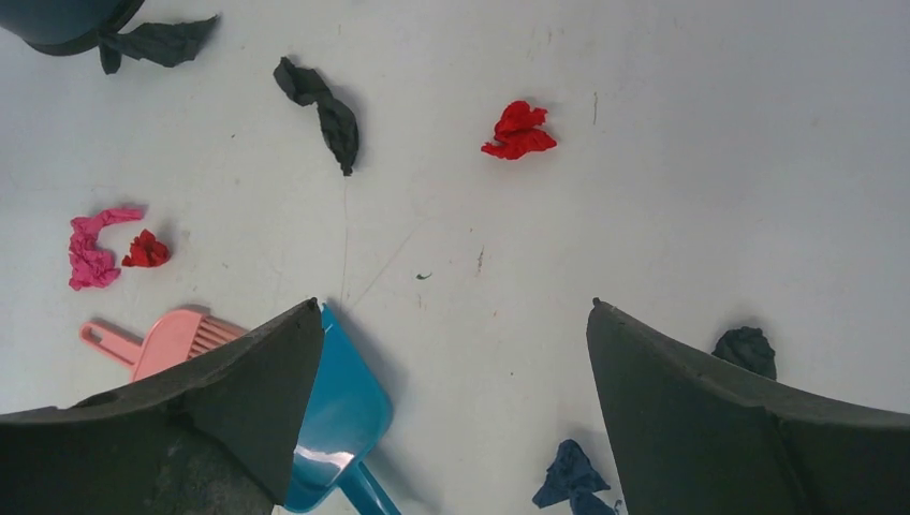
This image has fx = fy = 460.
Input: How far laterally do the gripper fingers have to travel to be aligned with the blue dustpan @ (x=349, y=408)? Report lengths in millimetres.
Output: 82 millimetres left
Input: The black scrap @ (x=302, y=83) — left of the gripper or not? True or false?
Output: true
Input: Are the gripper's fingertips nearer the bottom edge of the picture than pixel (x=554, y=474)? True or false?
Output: false
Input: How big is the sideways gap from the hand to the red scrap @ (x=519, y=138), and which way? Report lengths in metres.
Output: 0.05 metres right
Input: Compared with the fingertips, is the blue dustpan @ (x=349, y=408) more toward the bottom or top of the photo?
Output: bottom
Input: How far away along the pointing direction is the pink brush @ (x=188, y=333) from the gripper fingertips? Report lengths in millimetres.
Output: about 122 millimetres
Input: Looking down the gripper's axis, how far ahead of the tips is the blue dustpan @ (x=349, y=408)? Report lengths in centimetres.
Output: about 5 centimetres
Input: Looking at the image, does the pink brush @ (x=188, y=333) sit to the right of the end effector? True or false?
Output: false
